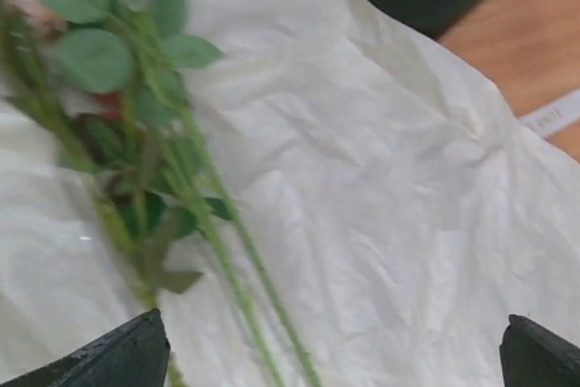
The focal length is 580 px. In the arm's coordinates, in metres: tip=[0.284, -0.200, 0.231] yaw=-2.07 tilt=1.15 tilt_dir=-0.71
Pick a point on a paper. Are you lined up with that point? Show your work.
Paper: at (434, 226)
Going straight down, the gripper lands at: (173, 354)
Gap right in the picture: about 0.180 m
Gap up in the picture: about 0.099 m
Picture right, in the arm's axes = (cos(yaw), sin(yaw)) = (cos(-2.07), sin(-2.07)) = (-0.479, -0.878)
Picture up, in the arm's axes = (-sin(yaw), cos(yaw)) = (0.878, -0.479)
Move = gap right * picture right + gap up * picture up = 0.180 * (-0.479, -0.878) + 0.099 * (0.878, -0.479) = (0.001, -0.205) m
Target = tip + move = (0.284, -0.200) + (0.001, -0.205) = (0.285, -0.405) m
Length of the move = sqrt(0.001^2 + (-0.205)^2) = 0.205 m
Lined up (within 0.02 m)? 0.205 >= 0.02, so no
